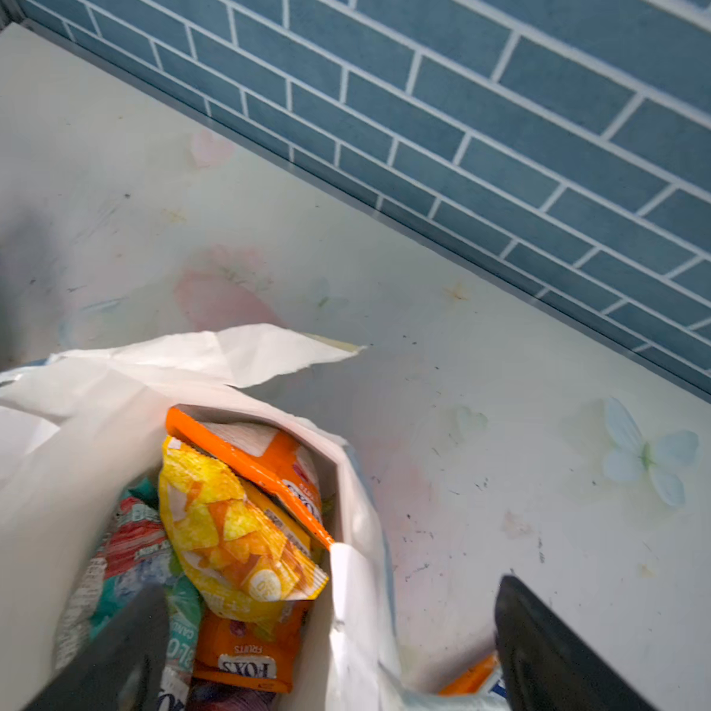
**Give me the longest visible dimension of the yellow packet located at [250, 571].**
10.1 cm.

